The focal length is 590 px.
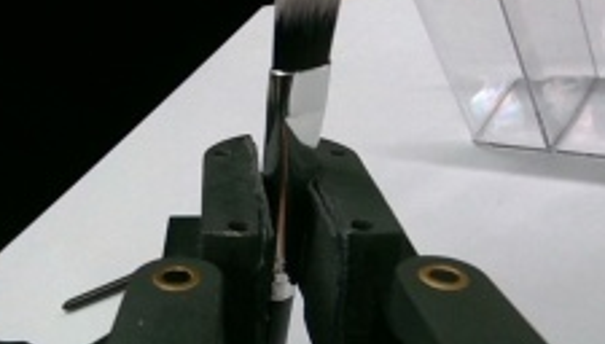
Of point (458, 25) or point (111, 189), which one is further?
point (111, 189)

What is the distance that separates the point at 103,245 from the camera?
412 mm

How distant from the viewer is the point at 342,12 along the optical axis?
0.54 m

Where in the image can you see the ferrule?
[278,162]

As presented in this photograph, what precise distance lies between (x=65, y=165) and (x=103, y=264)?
38.25 inches

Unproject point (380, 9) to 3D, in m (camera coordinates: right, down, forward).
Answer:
(0.065, -0.139, 0.505)

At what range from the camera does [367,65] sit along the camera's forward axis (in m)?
0.44

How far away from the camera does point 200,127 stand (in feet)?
1.60

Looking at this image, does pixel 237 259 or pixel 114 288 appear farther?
pixel 114 288

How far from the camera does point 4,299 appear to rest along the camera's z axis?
0.41m

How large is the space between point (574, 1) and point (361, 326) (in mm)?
192

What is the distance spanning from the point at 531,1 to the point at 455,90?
0.07m

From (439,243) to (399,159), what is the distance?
73mm

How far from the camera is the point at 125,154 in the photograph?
0.51 meters

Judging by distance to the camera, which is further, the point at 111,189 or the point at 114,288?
the point at 111,189

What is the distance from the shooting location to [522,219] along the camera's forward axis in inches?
10.76

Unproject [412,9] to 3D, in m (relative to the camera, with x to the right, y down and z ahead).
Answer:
(0.086, -0.130, 0.476)

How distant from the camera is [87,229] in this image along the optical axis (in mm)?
441
